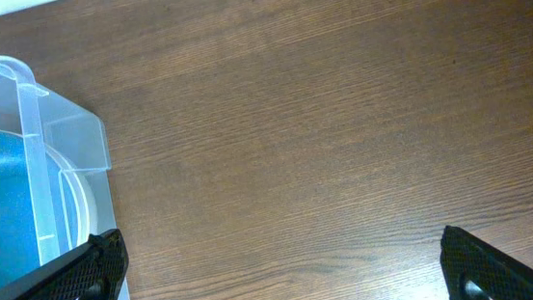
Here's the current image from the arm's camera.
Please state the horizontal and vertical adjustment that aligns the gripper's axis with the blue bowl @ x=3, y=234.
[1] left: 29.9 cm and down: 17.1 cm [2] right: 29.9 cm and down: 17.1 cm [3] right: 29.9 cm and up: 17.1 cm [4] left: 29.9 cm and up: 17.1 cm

[1]

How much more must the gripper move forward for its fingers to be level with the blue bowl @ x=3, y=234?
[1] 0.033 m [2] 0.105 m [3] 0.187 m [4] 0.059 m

[3]

